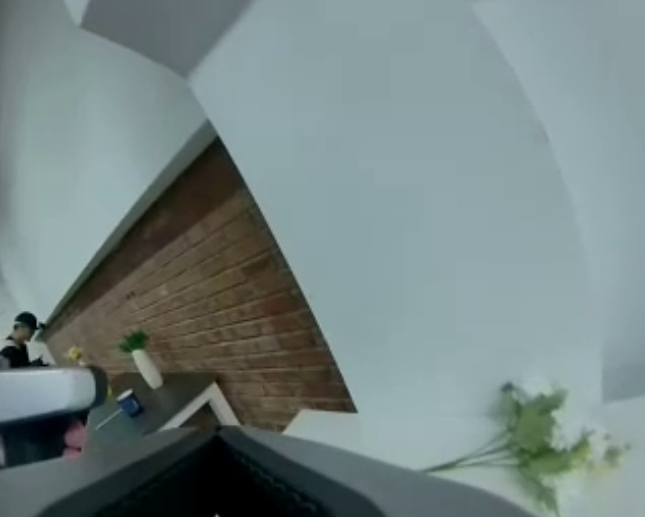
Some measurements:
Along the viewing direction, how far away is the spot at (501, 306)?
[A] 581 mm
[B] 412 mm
[B] 412 mm

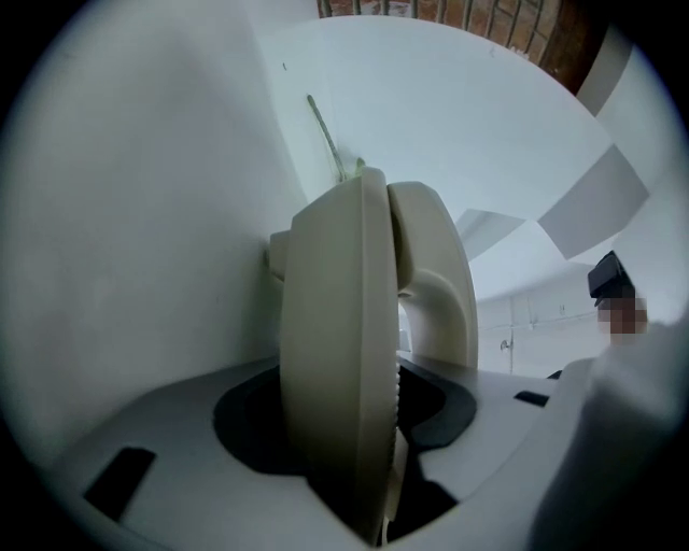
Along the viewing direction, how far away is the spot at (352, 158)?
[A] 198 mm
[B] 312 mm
[B] 312 mm

